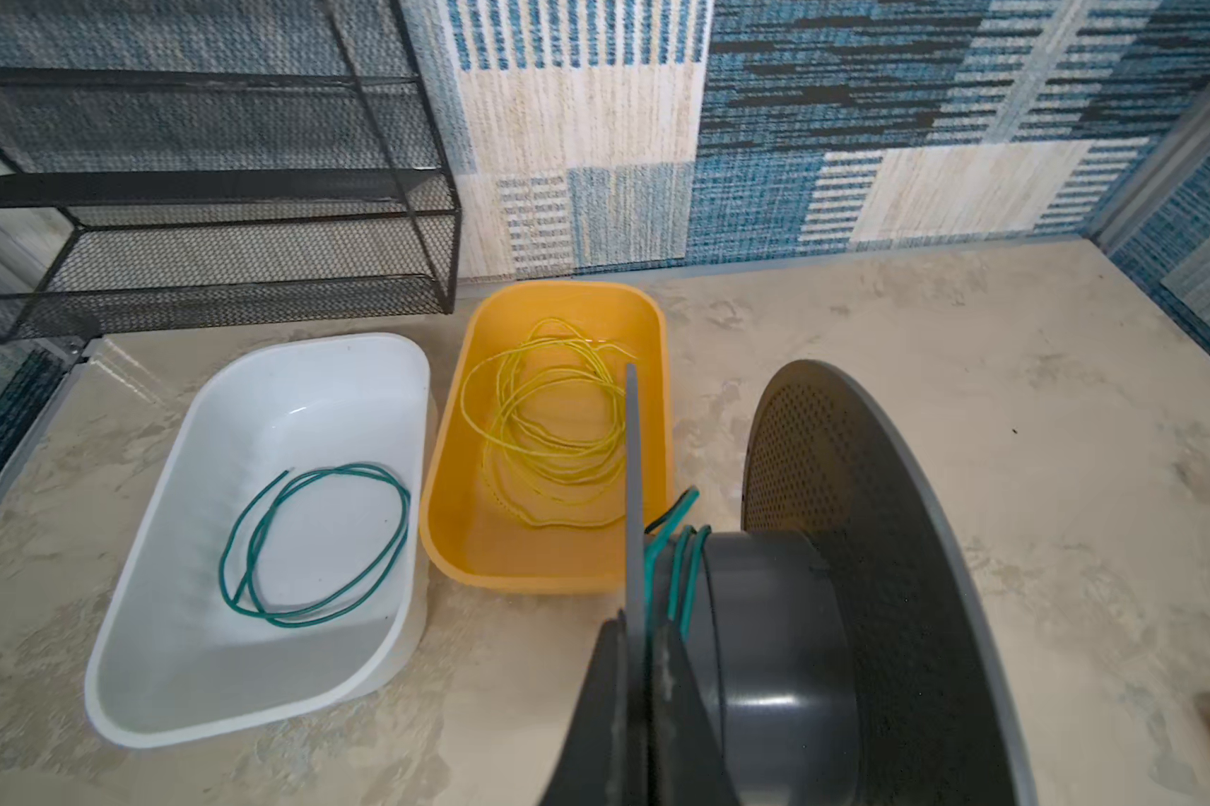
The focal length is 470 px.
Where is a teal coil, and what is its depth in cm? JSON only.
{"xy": [317, 542], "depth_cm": 35.1}
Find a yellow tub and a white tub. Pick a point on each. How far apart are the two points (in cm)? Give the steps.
Yellow tub: at (655, 321), depth: about 41.4 cm
White tub: at (141, 631), depth: about 27.4 cm
Gap across the image: about 35.2 cm
Depth gap = 41.4 - 27.4 = 14.0 cm
Total distance = sqrt(gap across the image^2 + depth gap^2) = sqrt(35.2^2 + 14.0^2) = 37.9 cm
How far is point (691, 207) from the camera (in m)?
0.52
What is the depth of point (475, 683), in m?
0.31
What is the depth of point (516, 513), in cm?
36.5
